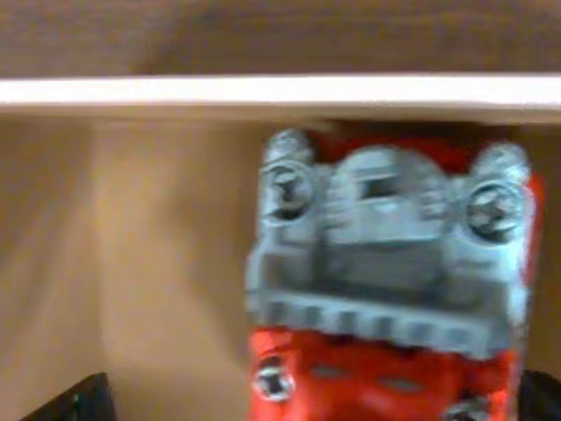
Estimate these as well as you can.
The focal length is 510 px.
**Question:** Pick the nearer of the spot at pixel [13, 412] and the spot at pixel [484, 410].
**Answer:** The spot at pixel [484, 410].

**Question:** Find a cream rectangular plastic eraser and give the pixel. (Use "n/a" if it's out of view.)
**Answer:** n/a

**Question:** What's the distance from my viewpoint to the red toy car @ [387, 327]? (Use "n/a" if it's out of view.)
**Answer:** 100 mm.

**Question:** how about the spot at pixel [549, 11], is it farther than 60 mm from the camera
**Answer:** Yes.

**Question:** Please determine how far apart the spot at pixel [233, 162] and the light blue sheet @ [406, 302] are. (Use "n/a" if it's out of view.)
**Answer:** n/a

